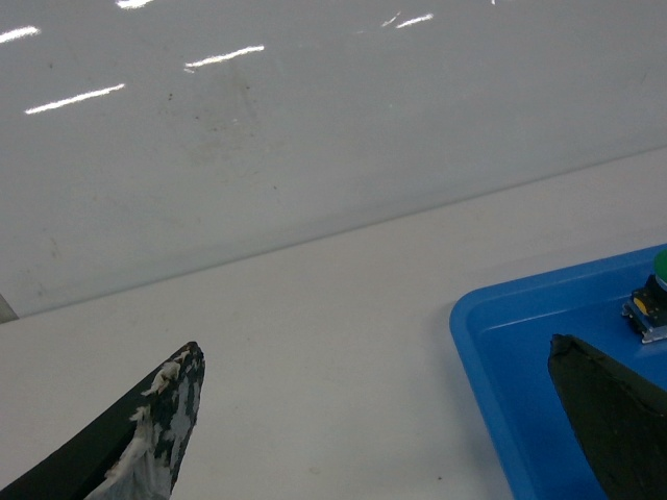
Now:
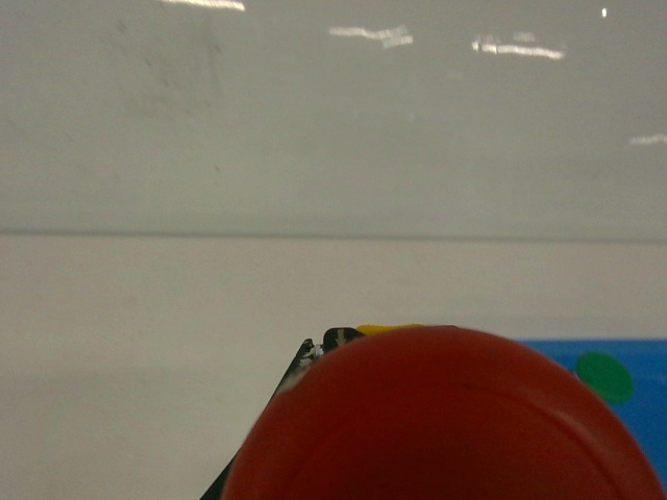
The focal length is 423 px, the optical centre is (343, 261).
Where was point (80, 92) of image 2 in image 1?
[154, 159]
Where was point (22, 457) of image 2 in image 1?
[185, 452]
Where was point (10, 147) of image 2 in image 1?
[117, 220]
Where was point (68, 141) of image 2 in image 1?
[155, 202]
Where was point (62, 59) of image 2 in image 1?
[135, 138]
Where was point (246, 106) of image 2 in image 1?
[284, 127]
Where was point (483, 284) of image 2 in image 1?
[549, 222]
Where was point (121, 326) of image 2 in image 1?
[232, 338]
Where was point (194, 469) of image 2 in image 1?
[319, 438]
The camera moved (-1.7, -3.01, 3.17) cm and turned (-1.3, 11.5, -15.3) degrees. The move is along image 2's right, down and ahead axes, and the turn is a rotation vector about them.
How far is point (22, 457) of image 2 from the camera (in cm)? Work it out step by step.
Match in image 1: (185, 452)
Lens distortion: small
Without the rotation = (185, 452) rotated by (1.3, -11.5, 15.3) degrees = (31, 397)
Parallax in y = 397 − 457 = -60 px
Pixels from centre = 397 − 261 = 136 px
Depth = (focal length × move down − pixels from centre × move ahead) ÷ parallax = (423 × (-3.01) − 136 × 3.17) ÷ (-60) = (-1273.23 − 431.12) ÷ (-60) = -1704.35 ÷ (-60) = 28.4 cm
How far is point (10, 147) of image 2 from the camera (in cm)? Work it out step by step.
Match in image 1: (117, 220)
Lens distortion: small
Without the rotation = (117, 220) rotated by (1.3, -11.5, 15.3) degrees = (17, 125)
Parallax in y = 125 − 147 = -22 px
Pixels from centre = 125 − 261 = -136 px
Depth = (focal length × move down − pixels from centre × move ahead) ÷ parallax = (423 × (-3.01) − (-136) × 3.17) ÷ (-22) = (-1273.23 − (-431.12)) ÷ (-22) = -842.11 ÷ (-22) = 38.3 cm
